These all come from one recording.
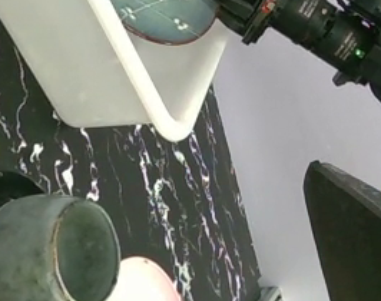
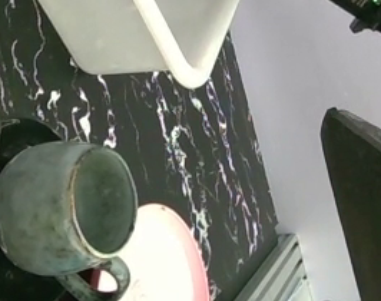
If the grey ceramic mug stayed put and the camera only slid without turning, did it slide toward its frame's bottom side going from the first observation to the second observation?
yes
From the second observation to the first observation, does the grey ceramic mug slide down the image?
yes
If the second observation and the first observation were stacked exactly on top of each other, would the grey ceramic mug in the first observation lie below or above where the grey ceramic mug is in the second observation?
below
